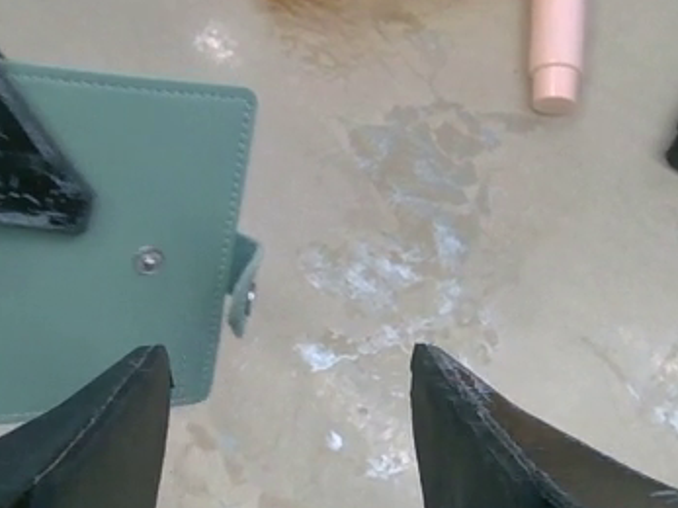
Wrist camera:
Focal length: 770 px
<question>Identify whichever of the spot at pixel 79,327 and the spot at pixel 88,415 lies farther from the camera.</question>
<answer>the spot at pixel 79,327</answer>
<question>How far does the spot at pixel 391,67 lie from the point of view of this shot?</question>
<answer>~485 millimeters</answer>
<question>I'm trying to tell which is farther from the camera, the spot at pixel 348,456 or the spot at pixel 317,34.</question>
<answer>the spot at pixel 317,34</answer>
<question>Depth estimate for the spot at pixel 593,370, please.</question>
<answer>~437 millimeters</answer>
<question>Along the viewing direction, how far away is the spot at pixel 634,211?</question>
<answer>~465 millimeters</answer>
